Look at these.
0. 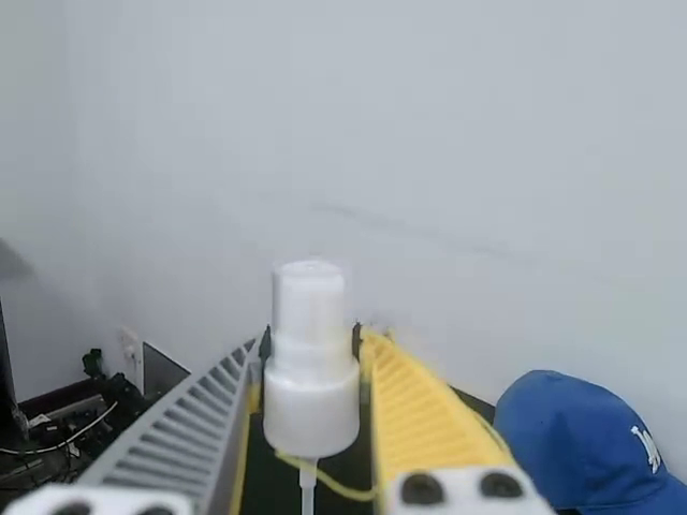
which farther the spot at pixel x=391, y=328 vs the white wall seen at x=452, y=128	spot at pixel x=391, y=328
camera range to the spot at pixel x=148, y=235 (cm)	140.4
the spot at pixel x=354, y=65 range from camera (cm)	87.2
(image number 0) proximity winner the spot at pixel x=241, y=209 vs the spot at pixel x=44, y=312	spot at pixel x=241, y=209
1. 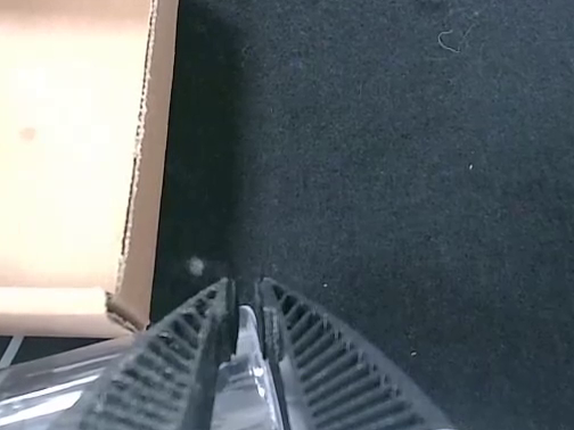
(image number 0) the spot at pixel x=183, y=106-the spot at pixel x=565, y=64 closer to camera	spot at pixel x=565, y=64
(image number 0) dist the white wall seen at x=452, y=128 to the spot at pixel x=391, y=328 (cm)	37.3
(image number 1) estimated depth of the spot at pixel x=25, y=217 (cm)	18.8
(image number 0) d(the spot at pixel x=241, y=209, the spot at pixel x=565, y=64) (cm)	72.2
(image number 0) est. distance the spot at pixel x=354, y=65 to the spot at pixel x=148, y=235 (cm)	82.6
